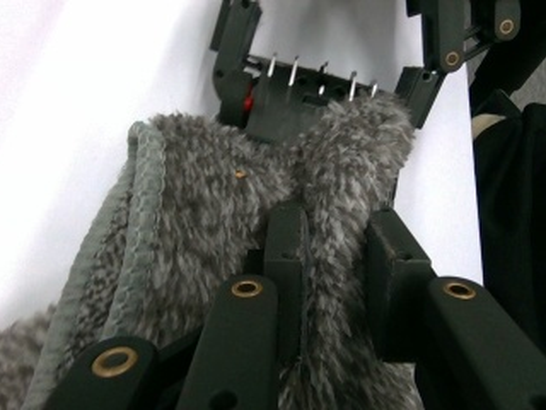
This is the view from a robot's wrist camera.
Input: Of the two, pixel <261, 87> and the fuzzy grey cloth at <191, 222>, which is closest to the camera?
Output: fuzzy grey cloth at <191, 222>
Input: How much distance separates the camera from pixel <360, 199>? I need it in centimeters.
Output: 9.5
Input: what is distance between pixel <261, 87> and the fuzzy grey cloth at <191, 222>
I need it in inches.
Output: 2.4
